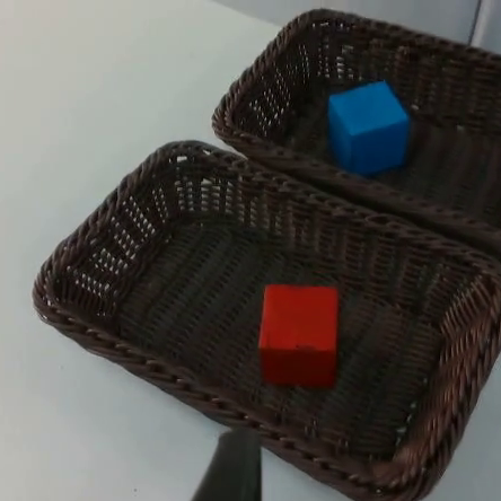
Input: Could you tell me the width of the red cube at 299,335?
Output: The real-world width of the red cube at 299,335 is close to 4.9 cm.
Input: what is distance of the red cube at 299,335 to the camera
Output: The distance from the camera to the red cube at 299,335 is 43.4 cm.
